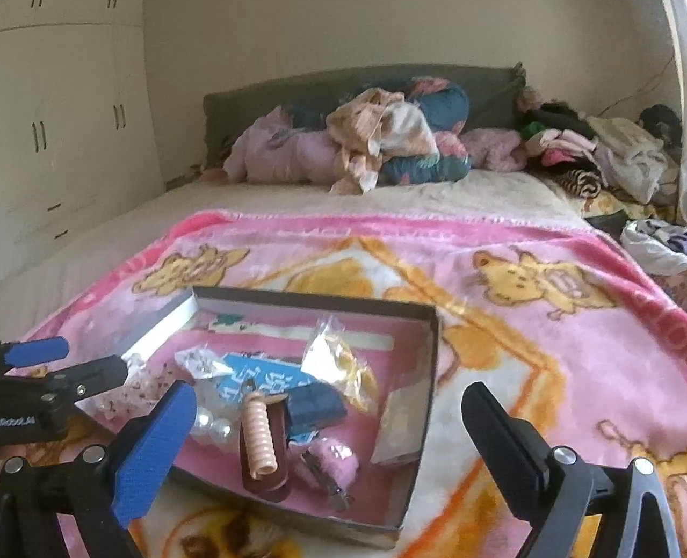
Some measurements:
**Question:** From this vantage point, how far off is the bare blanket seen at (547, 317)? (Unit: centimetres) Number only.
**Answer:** 33.3

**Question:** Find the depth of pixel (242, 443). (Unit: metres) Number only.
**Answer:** 0.196

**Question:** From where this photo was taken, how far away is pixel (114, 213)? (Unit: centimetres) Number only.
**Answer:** 215.3

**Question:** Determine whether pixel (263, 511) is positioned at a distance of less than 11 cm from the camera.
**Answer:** no

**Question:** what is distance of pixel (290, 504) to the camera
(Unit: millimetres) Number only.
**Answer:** 176

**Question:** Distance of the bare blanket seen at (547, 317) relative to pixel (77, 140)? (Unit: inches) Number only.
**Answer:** 110.6

